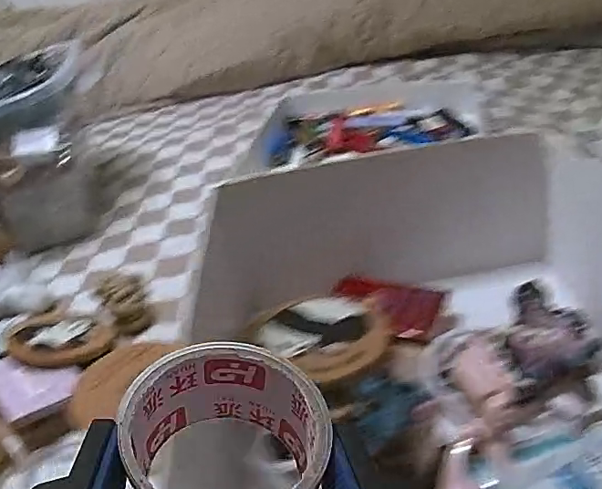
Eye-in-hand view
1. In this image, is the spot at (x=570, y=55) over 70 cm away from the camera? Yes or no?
Yes.
